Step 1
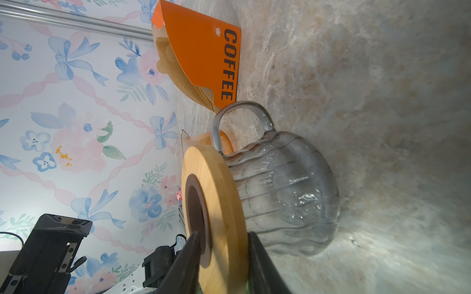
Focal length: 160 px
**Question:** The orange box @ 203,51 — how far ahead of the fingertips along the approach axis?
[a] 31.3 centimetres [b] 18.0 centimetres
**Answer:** b

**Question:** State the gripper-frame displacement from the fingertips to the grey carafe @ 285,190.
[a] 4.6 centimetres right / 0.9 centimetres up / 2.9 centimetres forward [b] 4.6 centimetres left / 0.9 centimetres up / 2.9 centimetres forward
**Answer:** a

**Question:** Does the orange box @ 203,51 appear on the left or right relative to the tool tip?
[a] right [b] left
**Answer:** b

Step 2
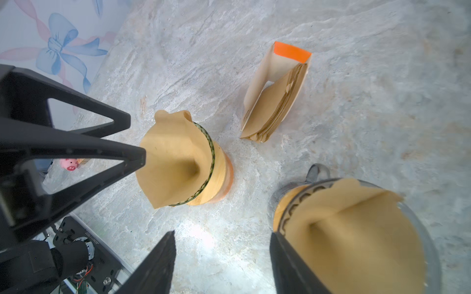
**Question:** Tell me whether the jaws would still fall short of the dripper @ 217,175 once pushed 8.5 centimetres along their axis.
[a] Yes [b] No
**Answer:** a

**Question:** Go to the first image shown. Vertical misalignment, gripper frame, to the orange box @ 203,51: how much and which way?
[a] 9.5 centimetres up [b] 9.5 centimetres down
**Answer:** a

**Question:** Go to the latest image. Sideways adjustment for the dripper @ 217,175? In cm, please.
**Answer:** 0.5 centimetres left

